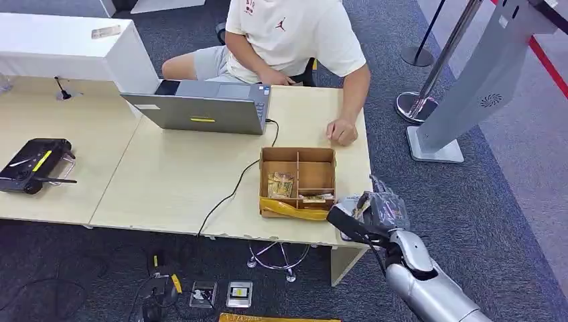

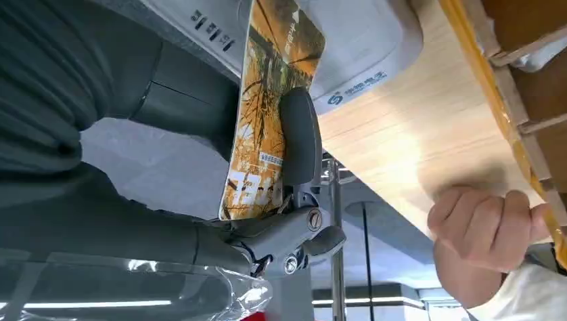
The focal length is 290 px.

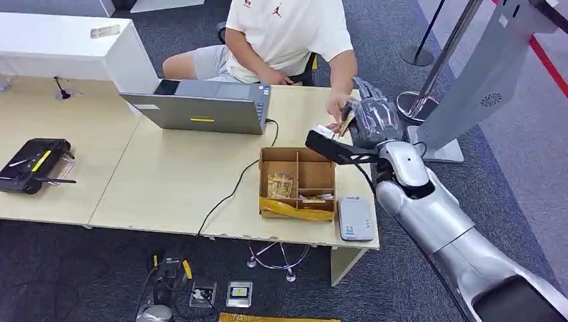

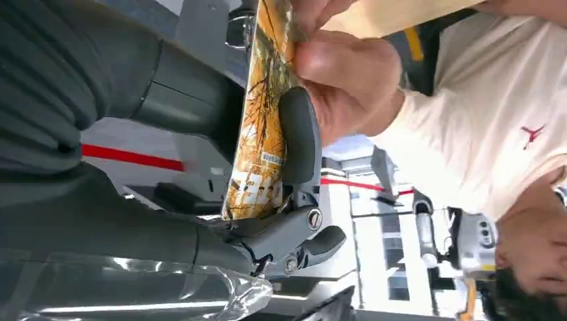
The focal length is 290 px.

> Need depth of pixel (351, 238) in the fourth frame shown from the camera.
around 240.5 inches
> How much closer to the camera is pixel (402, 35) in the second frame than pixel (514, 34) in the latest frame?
16.4 inches
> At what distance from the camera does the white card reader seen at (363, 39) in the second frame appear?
around 6.0 inches
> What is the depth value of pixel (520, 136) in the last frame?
around 22.1 inches
